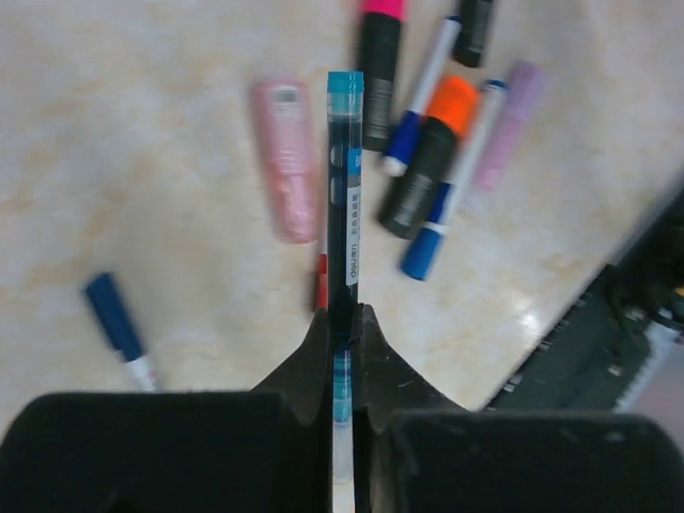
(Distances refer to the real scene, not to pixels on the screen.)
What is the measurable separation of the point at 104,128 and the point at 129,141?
12 millimetres

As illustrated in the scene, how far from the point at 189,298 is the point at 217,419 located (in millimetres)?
210

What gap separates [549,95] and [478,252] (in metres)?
0.137

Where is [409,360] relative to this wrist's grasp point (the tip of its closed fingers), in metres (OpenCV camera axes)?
(0.043, 0.049, 0.152)

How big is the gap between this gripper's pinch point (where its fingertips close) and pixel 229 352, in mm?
117

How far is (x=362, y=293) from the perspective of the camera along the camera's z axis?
0.921 ft

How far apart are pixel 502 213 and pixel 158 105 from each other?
236mm

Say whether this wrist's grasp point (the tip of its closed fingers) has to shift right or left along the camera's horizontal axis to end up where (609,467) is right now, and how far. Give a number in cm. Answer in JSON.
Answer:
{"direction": "right", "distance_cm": 1.7}

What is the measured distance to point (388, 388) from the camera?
3.22 inches

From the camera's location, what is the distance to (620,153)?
0.395m

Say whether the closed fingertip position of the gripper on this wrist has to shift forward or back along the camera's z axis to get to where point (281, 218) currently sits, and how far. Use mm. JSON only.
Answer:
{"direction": "forward", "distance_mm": 98}

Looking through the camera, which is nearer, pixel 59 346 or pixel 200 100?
pixel 59 346

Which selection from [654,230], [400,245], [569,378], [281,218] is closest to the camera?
[281,218]

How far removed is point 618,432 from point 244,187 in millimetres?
226

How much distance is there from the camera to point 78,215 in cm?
20.7

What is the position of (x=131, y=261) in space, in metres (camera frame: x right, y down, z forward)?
(-0.099, 0.002, 0.219)

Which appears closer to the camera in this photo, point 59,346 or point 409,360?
point 59,346

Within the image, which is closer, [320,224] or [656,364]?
[320,224]

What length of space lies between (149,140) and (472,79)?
211 millimetres

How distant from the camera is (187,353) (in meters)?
0.234

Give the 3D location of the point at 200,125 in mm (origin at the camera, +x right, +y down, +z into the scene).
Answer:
(-70, -65, 229)

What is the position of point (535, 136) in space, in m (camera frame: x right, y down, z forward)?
(0.145, -0.090, 0.343)

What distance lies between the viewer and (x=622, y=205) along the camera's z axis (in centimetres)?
40.1

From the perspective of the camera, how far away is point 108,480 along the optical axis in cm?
3.1

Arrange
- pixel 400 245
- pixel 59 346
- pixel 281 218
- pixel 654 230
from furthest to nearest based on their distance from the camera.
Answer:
pixel 654 230
pixel 400 245
pixel 281 218
pixel 59 346

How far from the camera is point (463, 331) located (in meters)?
0.322

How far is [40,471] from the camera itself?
0.031 m
